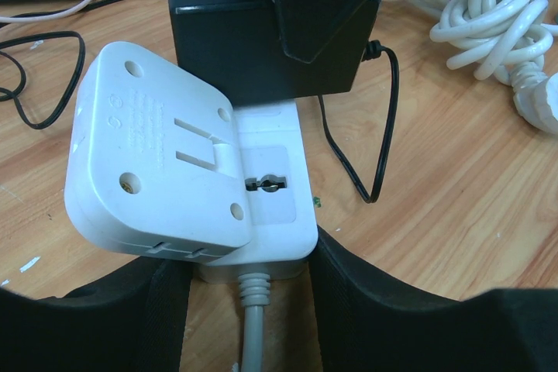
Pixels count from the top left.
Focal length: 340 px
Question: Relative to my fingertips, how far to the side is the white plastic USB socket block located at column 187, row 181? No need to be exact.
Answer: 2 centimeters to the left

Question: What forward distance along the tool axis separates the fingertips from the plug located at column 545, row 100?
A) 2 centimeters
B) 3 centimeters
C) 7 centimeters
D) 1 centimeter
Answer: C) 7 centimeters

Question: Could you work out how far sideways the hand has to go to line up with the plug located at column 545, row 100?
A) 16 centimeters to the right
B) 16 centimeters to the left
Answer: A) 16 centimeters to the right

